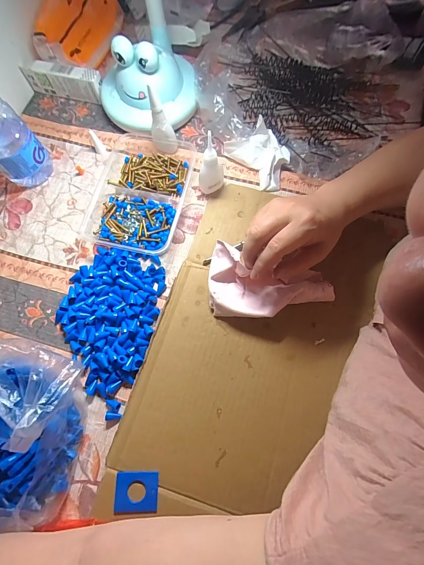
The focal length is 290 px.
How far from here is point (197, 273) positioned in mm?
353

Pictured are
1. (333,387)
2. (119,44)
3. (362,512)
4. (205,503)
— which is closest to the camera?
(362,512)

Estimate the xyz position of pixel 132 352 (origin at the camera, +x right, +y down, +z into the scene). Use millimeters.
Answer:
(-89, 78, 320)

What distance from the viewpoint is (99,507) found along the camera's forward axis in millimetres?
277

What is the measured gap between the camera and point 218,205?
1.264 feet

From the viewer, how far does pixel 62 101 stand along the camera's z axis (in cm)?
46.1

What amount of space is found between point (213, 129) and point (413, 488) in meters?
0.430

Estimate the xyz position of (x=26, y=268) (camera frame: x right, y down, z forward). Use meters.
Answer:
(-0.239, -0.018, 0.367)

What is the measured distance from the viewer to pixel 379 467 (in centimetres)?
15.5

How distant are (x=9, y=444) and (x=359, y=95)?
615 mm

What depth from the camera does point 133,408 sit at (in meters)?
0.303

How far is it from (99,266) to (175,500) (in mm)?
264

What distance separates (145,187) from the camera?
0.383 meters

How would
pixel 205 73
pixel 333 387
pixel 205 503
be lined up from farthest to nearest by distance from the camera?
pixel 205 73, pixel 333 387, pixel 205 503

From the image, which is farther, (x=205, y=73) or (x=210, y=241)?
(x=205, y=73)

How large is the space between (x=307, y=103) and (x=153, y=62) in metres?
0.227

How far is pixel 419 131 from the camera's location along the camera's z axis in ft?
1.175

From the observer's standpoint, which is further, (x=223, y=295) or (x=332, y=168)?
(x=332, y=168)

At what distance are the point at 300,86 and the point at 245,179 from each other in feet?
0.572

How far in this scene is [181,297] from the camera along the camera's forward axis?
1.125ft

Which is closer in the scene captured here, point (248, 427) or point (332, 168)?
point (248, 427)

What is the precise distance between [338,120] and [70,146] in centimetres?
40.2

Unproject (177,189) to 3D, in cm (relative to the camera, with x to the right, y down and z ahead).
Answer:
(-4.7, -12.5, 38.5)
